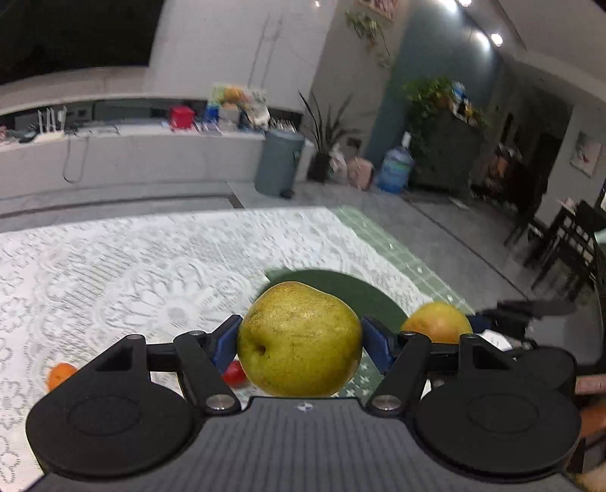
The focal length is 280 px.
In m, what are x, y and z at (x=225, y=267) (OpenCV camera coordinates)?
(-0.126, 0.023, 0.442)

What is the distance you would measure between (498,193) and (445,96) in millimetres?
2817

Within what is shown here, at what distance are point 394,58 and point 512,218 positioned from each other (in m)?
3.519

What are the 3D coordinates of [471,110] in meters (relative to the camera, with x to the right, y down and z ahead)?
(2.056, -1.745, 2.702)

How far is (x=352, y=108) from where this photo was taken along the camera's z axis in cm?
216.3

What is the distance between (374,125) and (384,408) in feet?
8.833

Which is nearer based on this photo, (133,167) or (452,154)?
(133,167)

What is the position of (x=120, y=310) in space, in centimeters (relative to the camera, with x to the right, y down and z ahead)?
(-24.0, 7.5, 30.8)

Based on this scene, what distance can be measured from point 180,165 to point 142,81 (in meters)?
0.623

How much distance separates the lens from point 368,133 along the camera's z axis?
7.908 ft

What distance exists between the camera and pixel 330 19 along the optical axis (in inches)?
61.75

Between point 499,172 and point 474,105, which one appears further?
point 499,172

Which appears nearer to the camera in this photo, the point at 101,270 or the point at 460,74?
the point at 101,270

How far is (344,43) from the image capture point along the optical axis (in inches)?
68.89

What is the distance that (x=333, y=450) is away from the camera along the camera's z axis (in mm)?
46

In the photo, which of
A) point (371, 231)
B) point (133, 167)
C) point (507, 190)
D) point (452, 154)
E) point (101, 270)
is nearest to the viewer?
point (101, 270)

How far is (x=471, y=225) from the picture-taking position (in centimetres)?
259.2

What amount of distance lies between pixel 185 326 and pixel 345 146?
7.816ft

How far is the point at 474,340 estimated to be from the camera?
3.34 inches

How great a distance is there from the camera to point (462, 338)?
8.8 centimetres

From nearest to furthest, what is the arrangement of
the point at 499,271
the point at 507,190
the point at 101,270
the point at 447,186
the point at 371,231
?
1. the point at 101,270
2. the point at 371,231
3. the point at 499,271
4. the point at 447,186
5. the point at 507,190

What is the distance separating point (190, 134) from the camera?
144.5cm

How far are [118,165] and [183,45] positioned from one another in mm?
825
